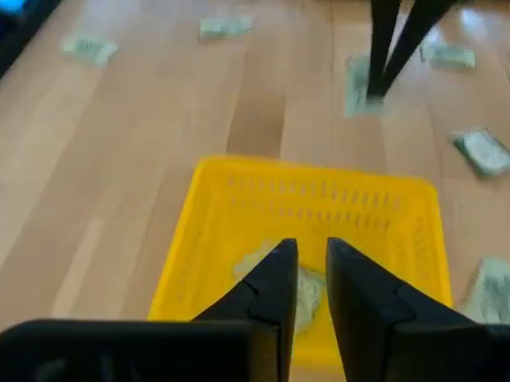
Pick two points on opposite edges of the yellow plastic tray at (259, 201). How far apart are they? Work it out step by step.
Actual size ≈ 15.6 cm
Edges: (172, 240), (440, 224)
Size in the image = √((440 - 172)² + (240 - 224)²) = 268 px
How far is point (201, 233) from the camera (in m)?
0.22
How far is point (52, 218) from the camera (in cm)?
26.7
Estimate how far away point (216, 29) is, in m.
0.41
